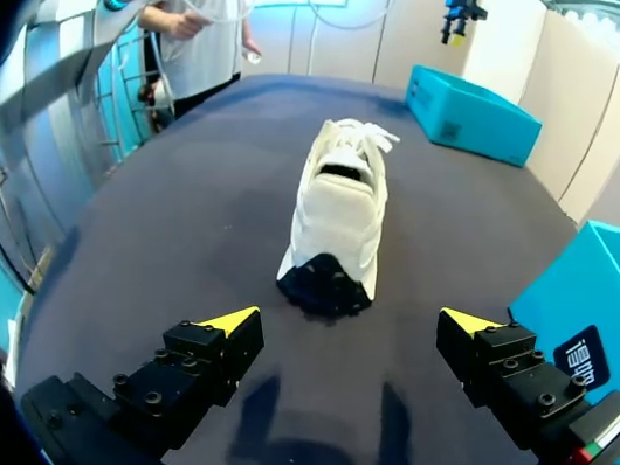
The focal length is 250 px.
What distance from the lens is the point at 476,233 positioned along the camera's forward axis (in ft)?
0.94

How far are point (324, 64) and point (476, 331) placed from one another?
2.17 metres

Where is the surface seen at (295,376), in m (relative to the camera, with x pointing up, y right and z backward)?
(-0.115, -0.016, -0.173)

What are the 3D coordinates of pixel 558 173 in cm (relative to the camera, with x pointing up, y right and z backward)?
(51.7, 216.5, -129.2)

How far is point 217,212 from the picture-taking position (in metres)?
0.30

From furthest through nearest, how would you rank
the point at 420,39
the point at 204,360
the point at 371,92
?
the point at 420,39 → the point at 371,92 → the point at 204,360

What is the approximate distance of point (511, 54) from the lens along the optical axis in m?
1.03

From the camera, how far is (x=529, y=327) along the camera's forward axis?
161mm

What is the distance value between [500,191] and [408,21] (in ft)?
5.78

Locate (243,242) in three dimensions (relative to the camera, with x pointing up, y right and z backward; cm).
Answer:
(-1.1, -7.4, -26.8)

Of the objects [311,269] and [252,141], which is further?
[252,141]

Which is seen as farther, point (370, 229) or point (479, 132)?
point (479, 132)

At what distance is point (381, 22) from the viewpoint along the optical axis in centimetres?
134.8

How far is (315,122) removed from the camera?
51.2cm

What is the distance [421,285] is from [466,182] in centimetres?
26.4

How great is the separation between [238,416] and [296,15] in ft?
7.22

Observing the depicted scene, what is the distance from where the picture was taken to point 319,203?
15.0 centimetres

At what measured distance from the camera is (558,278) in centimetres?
13.4

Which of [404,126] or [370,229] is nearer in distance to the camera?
[370,229]

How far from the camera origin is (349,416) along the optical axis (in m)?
0.15

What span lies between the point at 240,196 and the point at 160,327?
0.20 meters

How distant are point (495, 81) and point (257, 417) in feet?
7.33

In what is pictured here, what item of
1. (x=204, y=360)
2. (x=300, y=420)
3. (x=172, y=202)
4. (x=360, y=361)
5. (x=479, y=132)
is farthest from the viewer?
(x=479, y=132)
